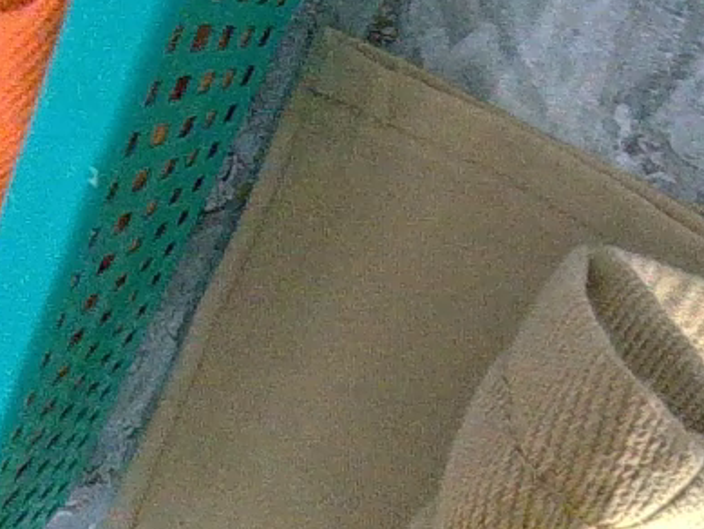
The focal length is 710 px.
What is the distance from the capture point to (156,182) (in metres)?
0.161

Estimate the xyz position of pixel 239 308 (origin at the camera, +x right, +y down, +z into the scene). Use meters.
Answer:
(-0.034, 0.014, 0.221)

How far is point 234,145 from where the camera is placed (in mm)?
211

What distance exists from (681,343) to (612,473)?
0.102 ft

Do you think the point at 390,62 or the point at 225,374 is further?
the point at 225,374

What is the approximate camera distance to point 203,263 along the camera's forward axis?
22.3cm

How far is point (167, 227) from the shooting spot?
0.189 m

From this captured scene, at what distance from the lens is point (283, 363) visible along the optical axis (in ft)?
0.718

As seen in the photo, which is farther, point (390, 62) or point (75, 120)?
point (390, 62)

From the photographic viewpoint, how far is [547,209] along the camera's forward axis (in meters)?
0.180

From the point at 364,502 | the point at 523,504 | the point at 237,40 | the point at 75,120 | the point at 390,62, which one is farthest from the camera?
the point at 364,502

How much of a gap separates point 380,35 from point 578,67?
5.2 centimetres

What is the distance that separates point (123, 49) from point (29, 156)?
0.068ft

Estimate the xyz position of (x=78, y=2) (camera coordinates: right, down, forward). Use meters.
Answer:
(-0.034, -0.033, 0.094)

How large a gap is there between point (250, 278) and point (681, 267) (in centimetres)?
12.2

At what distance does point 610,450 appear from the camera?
0.078m

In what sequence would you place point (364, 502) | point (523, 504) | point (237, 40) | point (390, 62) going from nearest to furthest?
point (523, 504), point (237, 40), point (390, 62), point (364, 502)

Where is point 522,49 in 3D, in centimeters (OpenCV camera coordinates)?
(4.2, -5.3, 17.6)

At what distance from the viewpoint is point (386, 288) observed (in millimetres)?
201

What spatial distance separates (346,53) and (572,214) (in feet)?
0.241

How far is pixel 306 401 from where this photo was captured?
218 millimetres

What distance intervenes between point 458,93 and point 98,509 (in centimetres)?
19.5

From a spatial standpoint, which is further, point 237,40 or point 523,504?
point 237,40
